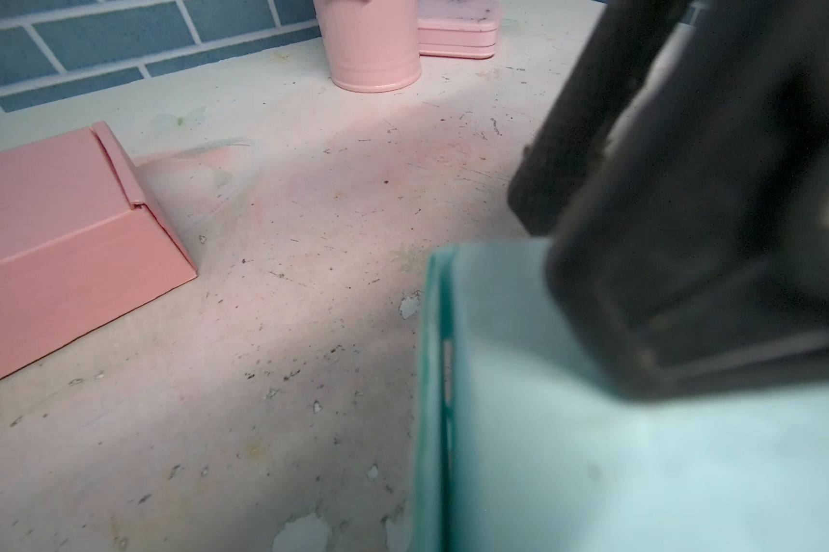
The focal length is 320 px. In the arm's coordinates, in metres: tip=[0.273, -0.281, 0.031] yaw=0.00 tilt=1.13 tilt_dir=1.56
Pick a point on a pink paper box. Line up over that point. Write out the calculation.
Pink paper box: pixel (91, 249)
Where the gripper would land: (446, 518)
Offset right in the picture ~ -0.156 m
Offset up in the picture ~ 0.093 m
Picture right, in the arm's axes = (cos(yaw), sin(yaw)) = (cos(0.00), sin(0.00)) = (1.000, 0.000)
Picture up, in the arm's axes = (-sin(yaw), cos(yaw)) = (0.000, 1.000)
Move = offset right * picture right + offset up * picture up = -0.156 * (1.000, 0.000) + 0.093 * (0.000, 1.000) = (-0.156, 0.093) m
Target = tip + move = (0.273, -0.281) + (-0.156, 0.093) = (0.117, -0.188) m
Length of the move = sqrt((-0.156)**2 + 0.093**2) = 0.182 m
Lined up before the move (within 0.02 m)? 0.182 >= 0.02, so no
